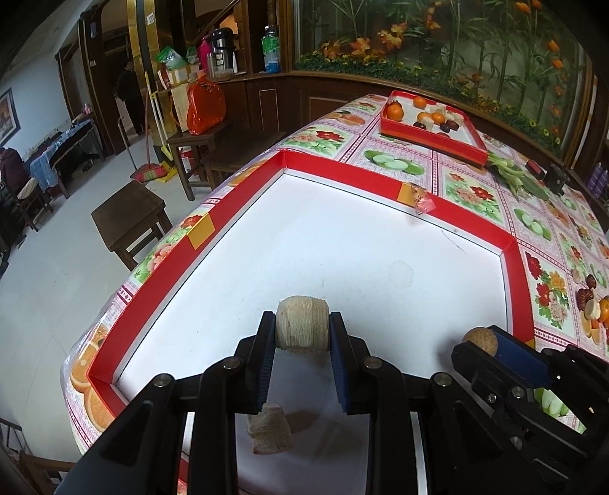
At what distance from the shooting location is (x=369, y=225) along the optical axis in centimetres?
17.0

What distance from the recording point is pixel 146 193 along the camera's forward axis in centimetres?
62.9

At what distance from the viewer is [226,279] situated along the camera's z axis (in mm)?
139

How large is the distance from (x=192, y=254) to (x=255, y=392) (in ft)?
0.338

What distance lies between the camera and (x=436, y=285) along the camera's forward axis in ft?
0.453

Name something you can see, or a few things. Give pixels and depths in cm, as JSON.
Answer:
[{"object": "wooden stool", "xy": [129, 217], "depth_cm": 56.2}, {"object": "orange bag", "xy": [204, 105], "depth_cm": 86.7}, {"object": "big red-rimmed white tray", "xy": [244, 198], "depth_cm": 16.9}]

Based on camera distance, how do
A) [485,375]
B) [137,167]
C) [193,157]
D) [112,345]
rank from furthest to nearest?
[137,167]
[193,157]
[112,345]
[485,375]

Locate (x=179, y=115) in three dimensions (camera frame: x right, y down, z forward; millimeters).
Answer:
(-609, -708, 896)

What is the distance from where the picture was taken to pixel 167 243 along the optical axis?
15.7 centimetres

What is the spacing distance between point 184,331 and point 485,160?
399 mm

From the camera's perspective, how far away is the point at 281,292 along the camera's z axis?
0.442 feet

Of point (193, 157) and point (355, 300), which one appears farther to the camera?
point (193, 157)

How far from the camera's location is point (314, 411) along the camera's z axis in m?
0.094

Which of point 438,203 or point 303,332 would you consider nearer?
point 303,332

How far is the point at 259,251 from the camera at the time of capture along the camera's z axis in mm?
153

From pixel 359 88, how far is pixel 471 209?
96.9 centimetres

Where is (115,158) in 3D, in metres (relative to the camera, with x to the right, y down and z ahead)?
(-2.201, -1.170, 1.944)

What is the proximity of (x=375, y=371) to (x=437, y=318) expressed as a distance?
0.085 metres
